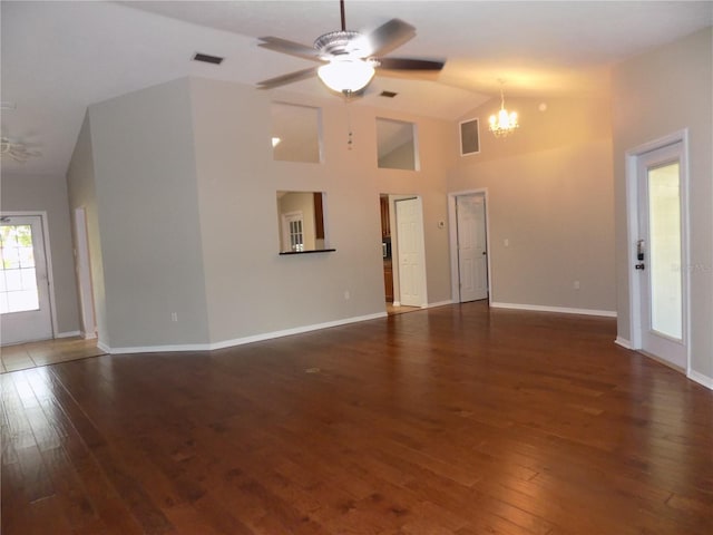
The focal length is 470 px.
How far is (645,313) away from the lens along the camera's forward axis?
180 inches

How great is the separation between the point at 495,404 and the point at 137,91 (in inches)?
206

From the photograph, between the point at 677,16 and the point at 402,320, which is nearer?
the point at 677,16

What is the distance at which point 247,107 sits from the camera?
6008 mm

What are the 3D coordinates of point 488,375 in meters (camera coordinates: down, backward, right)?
(0.95, -4.16, 1.17)

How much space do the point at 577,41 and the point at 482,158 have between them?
4067 mm

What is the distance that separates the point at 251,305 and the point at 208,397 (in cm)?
221

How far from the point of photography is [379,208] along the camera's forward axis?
749 centimetres

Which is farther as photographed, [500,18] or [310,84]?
[310,84]

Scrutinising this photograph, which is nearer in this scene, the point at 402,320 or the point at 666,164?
the point at 666,164

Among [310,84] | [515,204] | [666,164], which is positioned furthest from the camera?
[515,204]

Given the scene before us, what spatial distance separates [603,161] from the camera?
6496 mm

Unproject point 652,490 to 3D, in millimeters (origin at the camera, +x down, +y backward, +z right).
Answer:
(1049, -2205, 1389)

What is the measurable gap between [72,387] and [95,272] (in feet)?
7.19

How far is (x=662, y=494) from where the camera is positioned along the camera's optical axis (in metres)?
2.17

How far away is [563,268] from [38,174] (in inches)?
325

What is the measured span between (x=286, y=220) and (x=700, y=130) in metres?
8.14

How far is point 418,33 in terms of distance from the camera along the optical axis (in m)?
4.07

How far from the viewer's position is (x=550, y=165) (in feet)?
23.3

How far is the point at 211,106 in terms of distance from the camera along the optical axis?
5.69 meters

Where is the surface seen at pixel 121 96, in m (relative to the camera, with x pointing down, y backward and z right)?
(-2.05, -5.62, -2.80)

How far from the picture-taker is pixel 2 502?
2443 millimetres

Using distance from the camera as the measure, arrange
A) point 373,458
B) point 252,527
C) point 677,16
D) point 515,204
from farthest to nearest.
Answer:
point 515,204 > point 677,16 > point 373,458 > point 252,527
